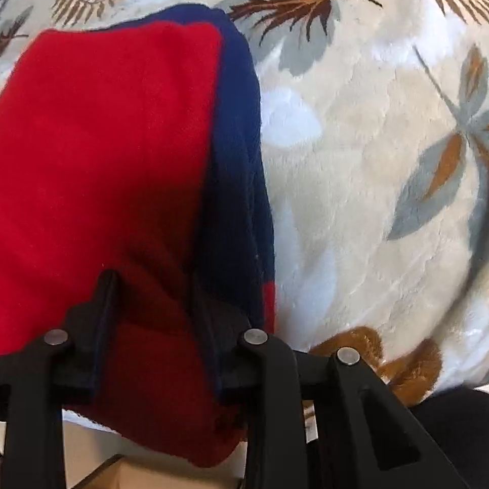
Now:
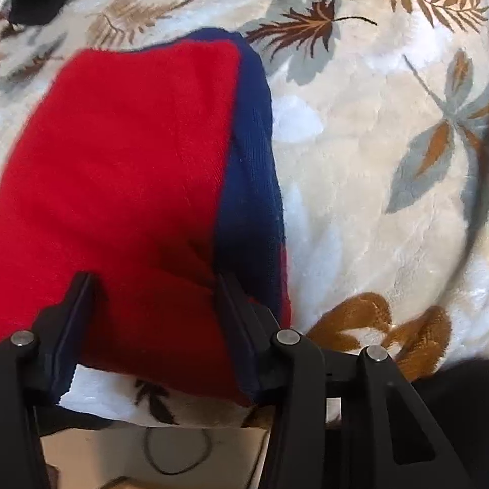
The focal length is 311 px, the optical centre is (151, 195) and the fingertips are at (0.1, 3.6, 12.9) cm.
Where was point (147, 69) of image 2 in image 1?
[117, 52]
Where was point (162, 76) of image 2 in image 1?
[133, 61]
